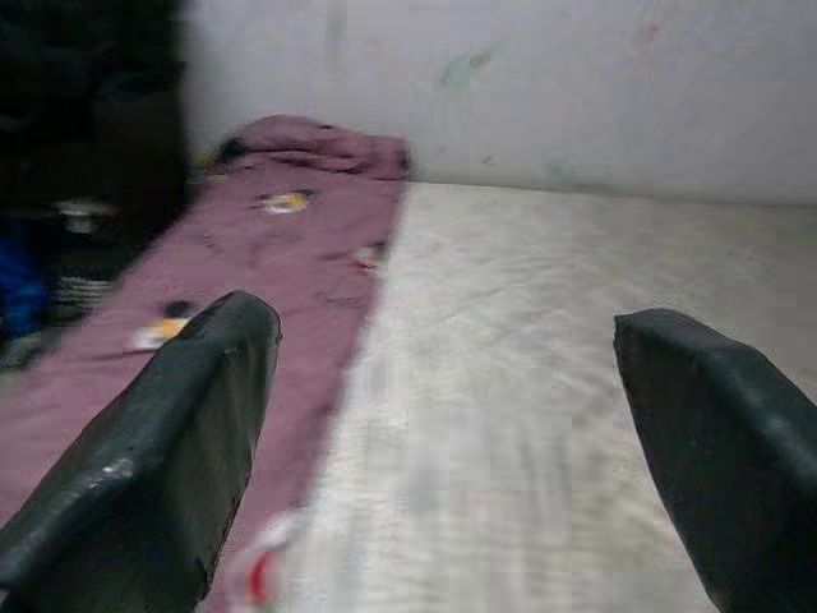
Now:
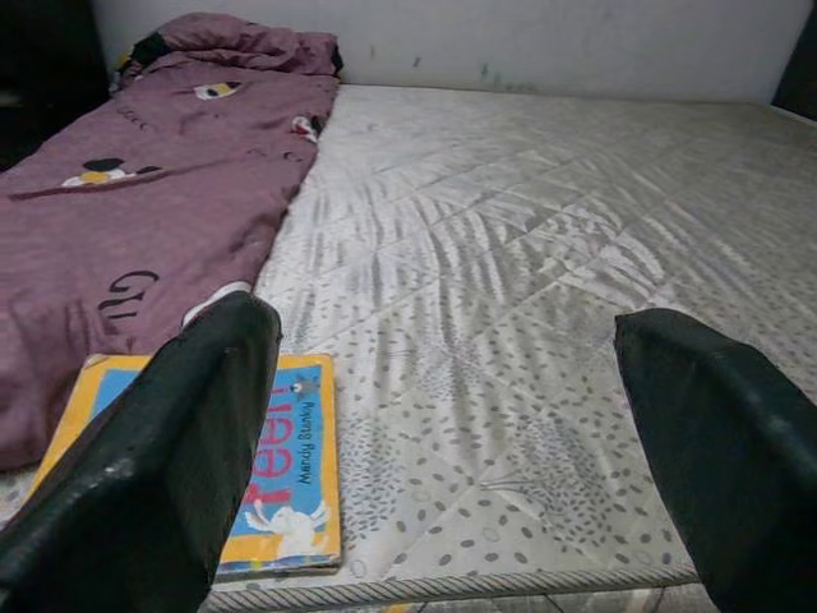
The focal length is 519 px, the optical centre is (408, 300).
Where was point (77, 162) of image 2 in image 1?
[152, 306]
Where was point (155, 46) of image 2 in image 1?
[236, 149]
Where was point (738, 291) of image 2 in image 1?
out of view
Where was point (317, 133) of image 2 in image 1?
[382, 260]
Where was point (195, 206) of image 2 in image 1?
hidden
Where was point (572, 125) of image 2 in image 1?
[647, 245]
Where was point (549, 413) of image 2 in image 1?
out of view
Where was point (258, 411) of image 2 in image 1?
on the gripper
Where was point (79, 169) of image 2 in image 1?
[153, 316]
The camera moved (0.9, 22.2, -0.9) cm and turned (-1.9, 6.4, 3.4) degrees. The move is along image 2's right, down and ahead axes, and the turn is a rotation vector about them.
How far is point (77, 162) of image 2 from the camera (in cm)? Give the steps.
In image 1: (152, 306)
Lens distortion: small
Without the rotation = (152, 306) rotated by (1.9, -6.4, -3.4) degrees = (76, 307)
Parallax in y = 307 - 162 = 145 px
Pixels from centre = 307 - 300 = 7 px
Depth = (focal length · move down - pixels from centre · move ahead) / parallax = (519 · 22.2 - 7 · (-0.9)) / 145 = (11521.8 - (-6.3)) / 145 = 11528.1 / 145 = 79.5 cm
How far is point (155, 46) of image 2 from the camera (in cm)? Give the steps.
In image 1: (236, 149)
Lens distortion: small
Without the rotation = (236, 149) rotated by (1.9, -6.4, -3.4) degrees = (157, 136)
Parallax in y = 136 - 46 = 90 px
Pixels from centre = 136 - 300 = -164 px
Depth = (focal length · move down - pixels from centre · move ahead) / parallax = (519 · 22.2 - (-164) · (-0.9)) / 90 = (11521.8 - 147.6) / 90 = 11374.2 / 90 = 126.4 cm
